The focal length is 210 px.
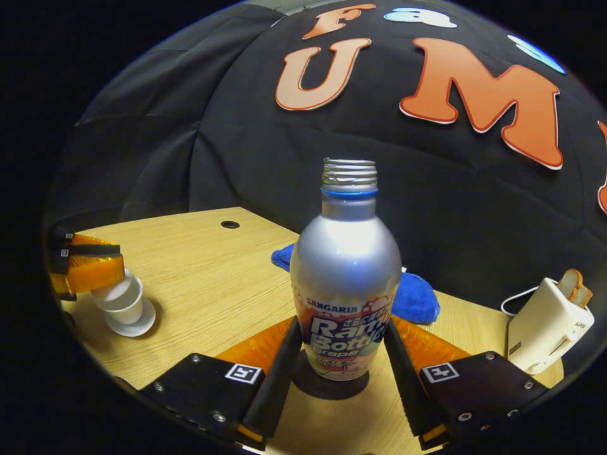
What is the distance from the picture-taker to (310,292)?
9.3cm

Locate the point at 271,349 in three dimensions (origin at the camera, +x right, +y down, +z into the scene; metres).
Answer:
(-0.021, 0.077, 0.099)

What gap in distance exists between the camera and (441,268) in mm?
395

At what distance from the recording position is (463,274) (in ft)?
1.21

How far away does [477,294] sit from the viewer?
0.36m

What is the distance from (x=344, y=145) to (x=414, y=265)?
370 mm

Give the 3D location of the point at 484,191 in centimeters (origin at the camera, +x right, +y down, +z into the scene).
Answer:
(36.7, -9.9, 30.8)

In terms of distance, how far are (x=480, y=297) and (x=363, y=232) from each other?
52.7 centimetres

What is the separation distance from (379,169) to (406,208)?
4.63 inches

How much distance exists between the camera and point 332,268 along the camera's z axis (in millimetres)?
86

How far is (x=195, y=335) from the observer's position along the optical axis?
0.19m

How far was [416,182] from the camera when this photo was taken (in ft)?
1.27

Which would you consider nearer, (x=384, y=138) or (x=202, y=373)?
(x=202, y=373)

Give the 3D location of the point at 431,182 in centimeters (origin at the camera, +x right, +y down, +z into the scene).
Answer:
(26.3, -11.5, 37.0)

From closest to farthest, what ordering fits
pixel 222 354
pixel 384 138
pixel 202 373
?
pixel 202 373 → pixel 222 354 → pixel 384 138

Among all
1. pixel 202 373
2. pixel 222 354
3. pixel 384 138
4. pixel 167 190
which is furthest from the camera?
pixel 167 190

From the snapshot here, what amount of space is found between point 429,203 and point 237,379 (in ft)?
1.50

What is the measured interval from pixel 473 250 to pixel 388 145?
0.33 metres

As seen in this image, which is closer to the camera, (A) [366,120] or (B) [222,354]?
(B) [222,354]

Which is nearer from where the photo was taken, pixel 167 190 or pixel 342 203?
pixel 342 203

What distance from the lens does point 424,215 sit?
1.299 feet

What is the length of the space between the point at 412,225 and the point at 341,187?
398 mm

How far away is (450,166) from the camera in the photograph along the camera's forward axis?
0.34 metres
